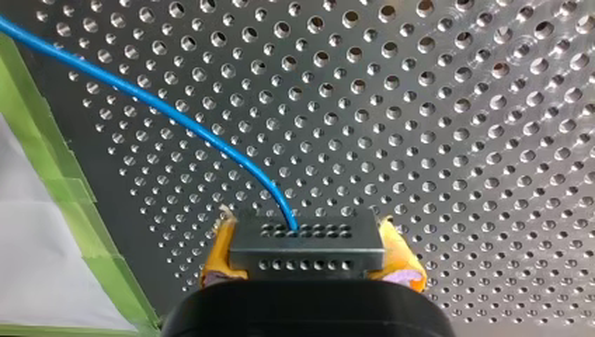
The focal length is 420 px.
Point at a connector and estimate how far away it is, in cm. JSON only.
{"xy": [306, 238], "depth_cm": 11.8}
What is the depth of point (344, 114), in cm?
27.4
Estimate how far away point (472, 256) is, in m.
0.334
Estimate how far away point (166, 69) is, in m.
0.275
